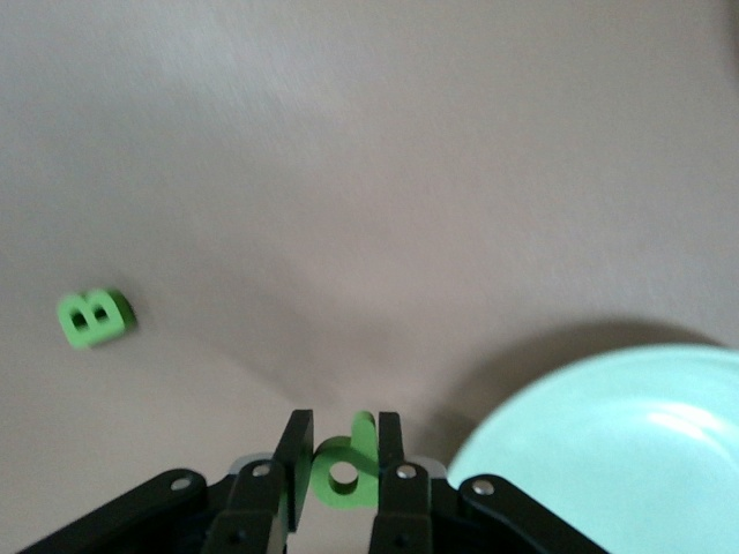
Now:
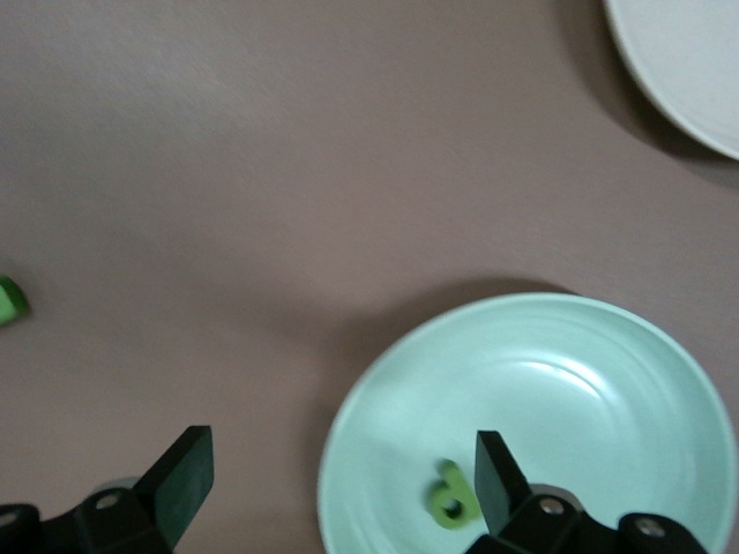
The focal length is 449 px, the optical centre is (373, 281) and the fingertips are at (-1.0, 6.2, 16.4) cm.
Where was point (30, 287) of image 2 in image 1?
[138, 302]
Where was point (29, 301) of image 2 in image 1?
[136, 316]
